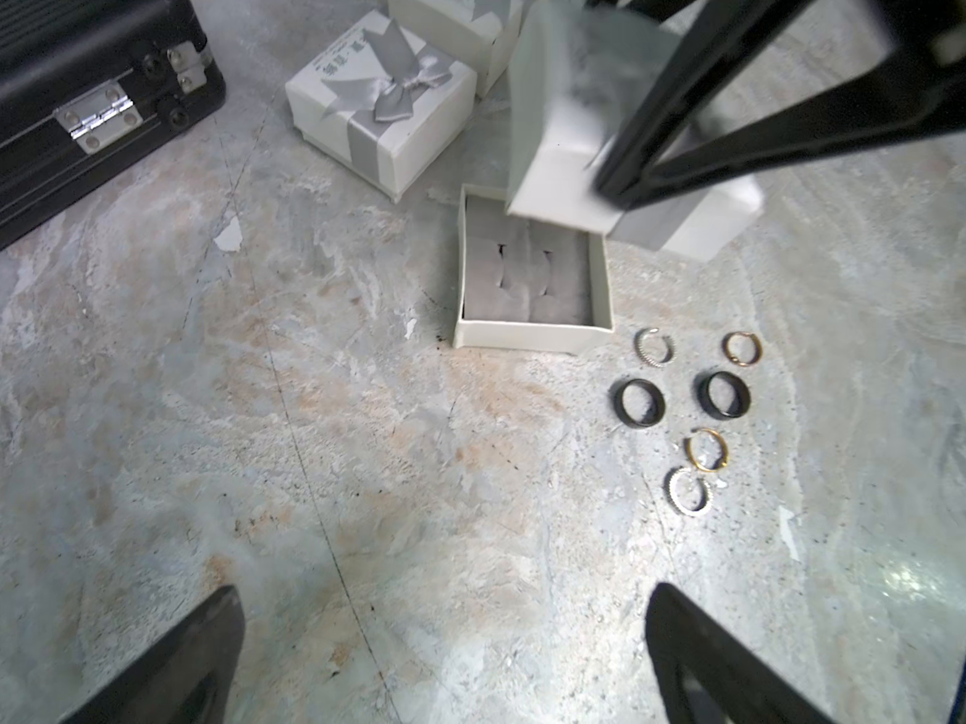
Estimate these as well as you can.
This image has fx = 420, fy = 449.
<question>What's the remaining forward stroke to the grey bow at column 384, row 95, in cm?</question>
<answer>18.6 centimetres</answer>
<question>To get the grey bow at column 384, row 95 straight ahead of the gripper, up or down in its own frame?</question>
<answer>up</answer>
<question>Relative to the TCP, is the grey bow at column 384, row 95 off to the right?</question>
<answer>nope</answer>
